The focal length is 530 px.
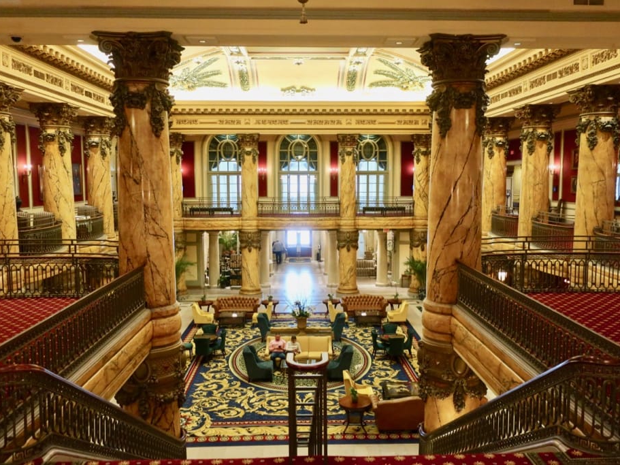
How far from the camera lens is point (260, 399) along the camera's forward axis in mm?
11697

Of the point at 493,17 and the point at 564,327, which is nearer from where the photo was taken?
the point at 564,327

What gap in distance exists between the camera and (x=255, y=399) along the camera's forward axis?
38.4 ft

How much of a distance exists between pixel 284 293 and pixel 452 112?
1554cm

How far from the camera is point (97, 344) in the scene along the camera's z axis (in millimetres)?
5793

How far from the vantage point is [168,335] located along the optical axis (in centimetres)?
743

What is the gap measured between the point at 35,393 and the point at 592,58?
11.1 metres

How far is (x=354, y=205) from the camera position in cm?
2024

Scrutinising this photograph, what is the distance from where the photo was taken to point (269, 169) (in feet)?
74.1

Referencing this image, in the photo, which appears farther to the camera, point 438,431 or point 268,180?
point 268,180

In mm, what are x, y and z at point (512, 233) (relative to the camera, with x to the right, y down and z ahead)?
(5839, 39, 15086)

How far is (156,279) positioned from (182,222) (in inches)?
537

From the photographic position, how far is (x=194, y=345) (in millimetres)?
14957

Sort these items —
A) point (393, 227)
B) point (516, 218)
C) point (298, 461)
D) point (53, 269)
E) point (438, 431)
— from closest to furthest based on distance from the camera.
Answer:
point (298, 461)
point (438, 431)
point (53, 269)
point (516, 218)
point (393, 227)

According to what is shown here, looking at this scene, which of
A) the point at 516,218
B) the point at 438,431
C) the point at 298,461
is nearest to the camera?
the point at 298,461

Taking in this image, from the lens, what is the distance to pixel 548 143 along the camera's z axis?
45.1 feet

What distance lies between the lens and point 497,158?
53.0ft

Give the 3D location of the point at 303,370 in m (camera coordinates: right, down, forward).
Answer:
(-0.05, 1.03, 3.94)

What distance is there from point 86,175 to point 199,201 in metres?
4.79

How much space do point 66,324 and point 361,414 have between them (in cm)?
691

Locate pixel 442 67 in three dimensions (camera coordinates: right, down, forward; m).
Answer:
(1.84, -2.28, 7.28)

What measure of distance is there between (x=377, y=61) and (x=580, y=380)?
16.0m
